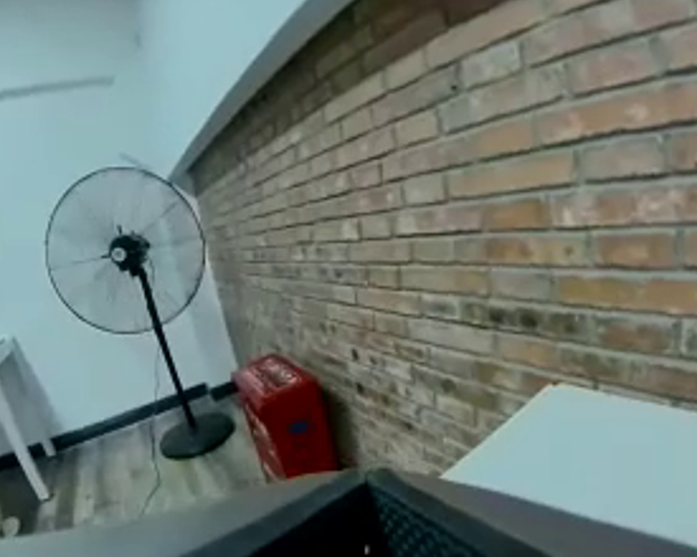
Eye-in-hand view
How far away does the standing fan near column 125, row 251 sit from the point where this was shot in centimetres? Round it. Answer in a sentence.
I'd say 180 centimetres.
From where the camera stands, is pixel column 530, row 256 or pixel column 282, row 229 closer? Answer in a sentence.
It's pixel column 530, row 256.
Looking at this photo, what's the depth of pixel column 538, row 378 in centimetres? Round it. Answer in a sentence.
I'd say 62 centimetres.
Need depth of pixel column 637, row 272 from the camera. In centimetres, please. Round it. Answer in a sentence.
It's 44 centimetres away.
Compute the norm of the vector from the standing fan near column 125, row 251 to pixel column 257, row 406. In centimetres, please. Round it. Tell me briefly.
Just about 117 centimetres.
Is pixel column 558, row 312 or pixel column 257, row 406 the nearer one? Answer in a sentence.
Pretty sure it's pixel column 558, row 312.
